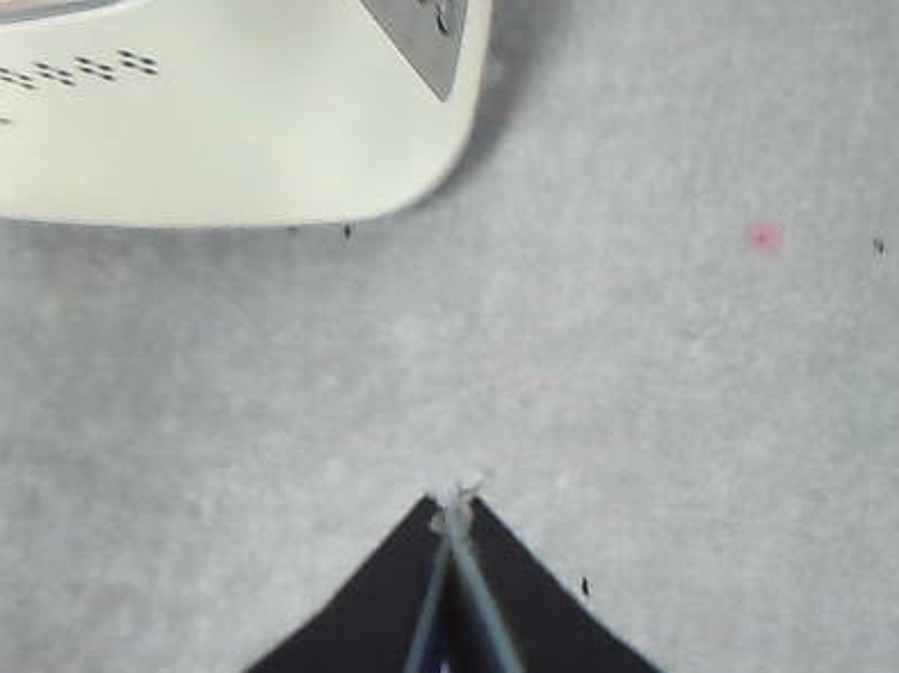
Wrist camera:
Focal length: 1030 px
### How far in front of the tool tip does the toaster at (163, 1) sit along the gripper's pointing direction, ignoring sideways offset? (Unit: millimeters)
143

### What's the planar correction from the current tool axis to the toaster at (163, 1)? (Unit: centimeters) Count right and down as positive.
-7.2, -5.4

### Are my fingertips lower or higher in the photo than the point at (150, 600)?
higher

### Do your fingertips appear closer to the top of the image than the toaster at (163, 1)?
no

